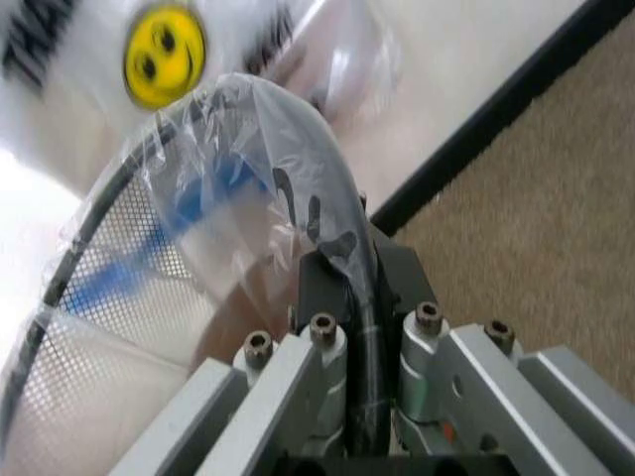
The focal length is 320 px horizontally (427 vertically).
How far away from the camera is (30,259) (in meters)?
0.425

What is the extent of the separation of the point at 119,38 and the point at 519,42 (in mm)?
423

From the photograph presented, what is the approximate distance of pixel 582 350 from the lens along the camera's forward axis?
12.06 inches

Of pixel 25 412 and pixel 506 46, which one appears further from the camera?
pixel 506 46

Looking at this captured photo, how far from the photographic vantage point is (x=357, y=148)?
1.356 ft

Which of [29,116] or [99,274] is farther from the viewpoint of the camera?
[29,116]

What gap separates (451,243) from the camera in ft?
1.430

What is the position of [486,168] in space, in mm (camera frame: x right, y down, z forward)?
(233, -74, 435)

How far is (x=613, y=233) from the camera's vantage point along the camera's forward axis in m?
0.320

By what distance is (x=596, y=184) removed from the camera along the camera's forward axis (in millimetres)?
343

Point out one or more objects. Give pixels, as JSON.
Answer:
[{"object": "garbage bag", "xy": [237, 169]}]

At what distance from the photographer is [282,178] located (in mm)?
113

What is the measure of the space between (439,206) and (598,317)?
208 millimetres

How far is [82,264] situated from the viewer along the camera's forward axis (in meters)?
0.193

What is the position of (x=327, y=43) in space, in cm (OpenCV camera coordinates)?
(1.2, -12.9, 28.0)

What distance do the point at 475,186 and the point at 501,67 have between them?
11.4 centimetres

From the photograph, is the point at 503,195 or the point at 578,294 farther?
the point at 503,195

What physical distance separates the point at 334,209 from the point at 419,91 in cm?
32.7
